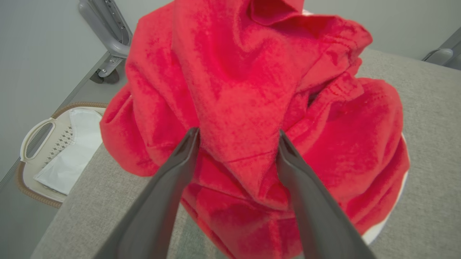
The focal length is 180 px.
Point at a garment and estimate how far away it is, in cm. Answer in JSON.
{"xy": [245, 90], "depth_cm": 9.2}
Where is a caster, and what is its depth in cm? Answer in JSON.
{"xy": [112, 77], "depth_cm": 69.9}
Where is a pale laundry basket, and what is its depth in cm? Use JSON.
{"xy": [47, 158], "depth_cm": 45.2}
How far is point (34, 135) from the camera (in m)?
0.46
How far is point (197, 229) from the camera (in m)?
0.12
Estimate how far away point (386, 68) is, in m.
0.18
